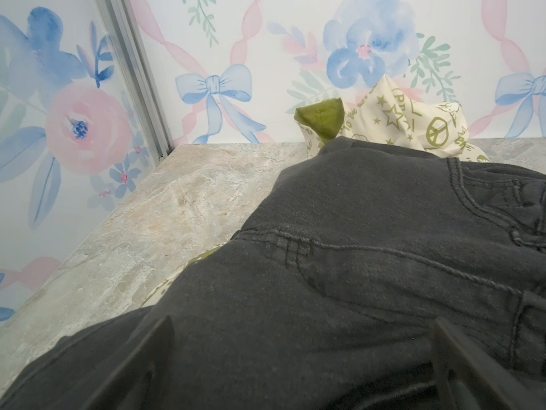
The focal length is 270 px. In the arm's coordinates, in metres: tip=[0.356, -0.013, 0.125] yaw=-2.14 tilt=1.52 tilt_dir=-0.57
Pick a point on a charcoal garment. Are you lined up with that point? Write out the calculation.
Charcoal garment: at (386, 239)
Going straight down, the gripper lands at: (301, 363)
Error right in the picture ≈ 0.052 m
Error up in the picture ≈ 0.060 m
Picture right, in the arm's axes = (cos(yaw), sin(yaw)) = (cos(-2.14), sin(-2.14)) = (-0.539, -0.842)
Picture up, in the arm's axes = (-sin(yaw), cos(yaw)) = (0.842, -0.539)
Move = error right × picture right + error up × picture up = 0.052 × (-0.539, -0.842) + 0.060 × (0.842, -0.539) = (0.022, -0.076) m
Target = tip + move = (0.356, -0.013) + (0.022, -0.076) = (0.378, -0.089) m
Length of the move = √(0.022² + (-0.076)²) = 0.079 m
Lined up (within 0.02 m)? 0.079 ≥ 0.02, so no
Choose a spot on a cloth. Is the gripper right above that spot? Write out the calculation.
Cloth: at (389, 119)
Going straight down, the gripper lands at: (301, 363)
Error right in the picture ≈ 0.100 m
Error up in the picture ≈ 0.220 m
Picture right, in the arm's axes = (cos(yaw), sin(yaw)) = (cos(-2.14), sin(-2.14)) = (-0.539, -0.842)
Picture up, in the arm's axes = (-sin(yaw), cos(yaw)) = (0.842, -0.539)
Move = error right × picture right + error up × picture up = 0.100 × (-0.539, -0.842) + 0.220 × (0.842, -0.539) = (0.131, -0.203) m
Target = tip + move = (0.356, -0.013) + (0.131, -0.203) = (0.487, -0.216) m
Length of the move = √(0.131² + (-0.203)²) = 0.242 m
Lined up (within 0.02 m)? 0.242 ≥ 0.02, so no
